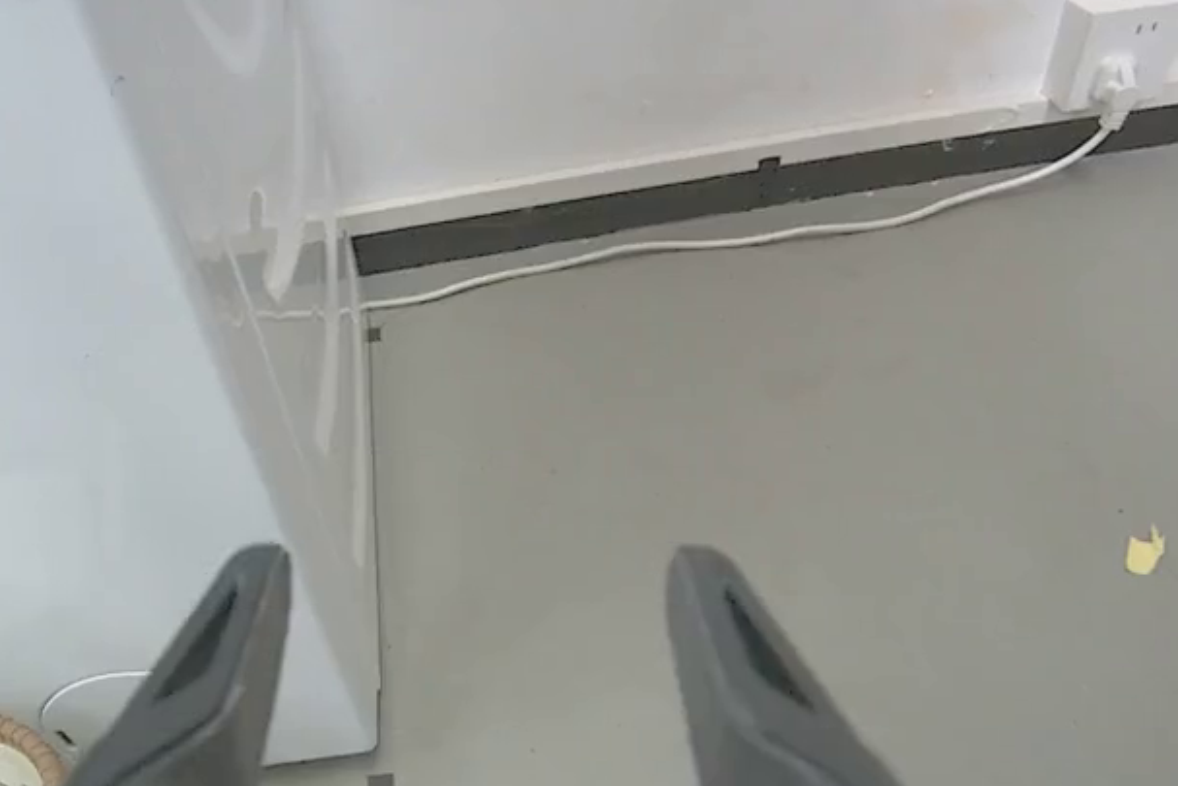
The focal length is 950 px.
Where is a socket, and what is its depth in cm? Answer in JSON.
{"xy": [1116, 20], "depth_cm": 77.4}
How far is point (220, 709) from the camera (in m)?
0.09
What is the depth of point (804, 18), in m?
0.78
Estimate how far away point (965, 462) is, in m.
0.67
